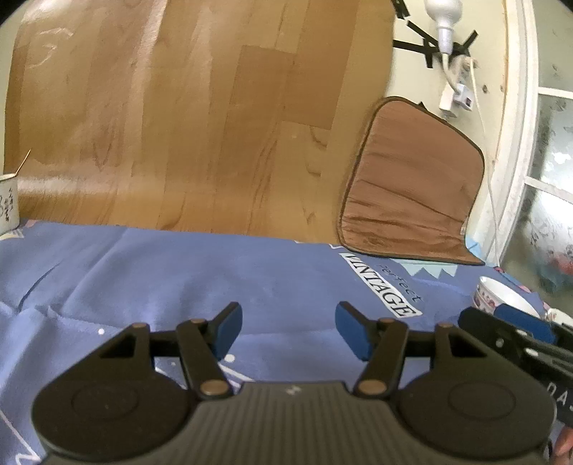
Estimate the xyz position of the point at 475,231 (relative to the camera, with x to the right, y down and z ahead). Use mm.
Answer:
(514, -40, 625)

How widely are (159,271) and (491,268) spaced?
62.5cm

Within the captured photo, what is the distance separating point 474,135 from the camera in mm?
508

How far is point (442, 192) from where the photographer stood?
517 mm

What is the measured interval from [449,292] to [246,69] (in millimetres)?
457

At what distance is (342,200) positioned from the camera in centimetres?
48.4

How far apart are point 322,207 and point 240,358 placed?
14.10 inches

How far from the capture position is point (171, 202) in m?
0.404

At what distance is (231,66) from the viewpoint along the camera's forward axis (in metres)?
0.348

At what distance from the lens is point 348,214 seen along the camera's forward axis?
1.605 ft

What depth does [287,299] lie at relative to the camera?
258mm

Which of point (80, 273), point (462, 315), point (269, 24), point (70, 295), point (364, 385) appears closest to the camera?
point (364, 385)

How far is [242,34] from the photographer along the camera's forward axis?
32.4 cm

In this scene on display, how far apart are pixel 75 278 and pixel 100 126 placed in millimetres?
290

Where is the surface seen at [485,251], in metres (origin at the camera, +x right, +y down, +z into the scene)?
(0.551, 0.019, 0.616)

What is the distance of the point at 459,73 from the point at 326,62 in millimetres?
291

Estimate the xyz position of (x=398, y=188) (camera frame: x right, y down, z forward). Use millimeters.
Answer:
(208, -113, 489)

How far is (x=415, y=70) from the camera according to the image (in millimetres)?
414

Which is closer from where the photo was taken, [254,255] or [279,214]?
[254,255]

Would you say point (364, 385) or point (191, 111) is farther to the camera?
point (191, 111)

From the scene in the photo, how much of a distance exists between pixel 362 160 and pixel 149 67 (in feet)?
1.347

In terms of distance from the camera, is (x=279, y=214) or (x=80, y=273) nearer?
(x=80, y=273)

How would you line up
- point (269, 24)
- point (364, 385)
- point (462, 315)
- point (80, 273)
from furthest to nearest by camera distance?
point (269, 24) > point (80, 273) > point (462, 315) > point (364, 385)
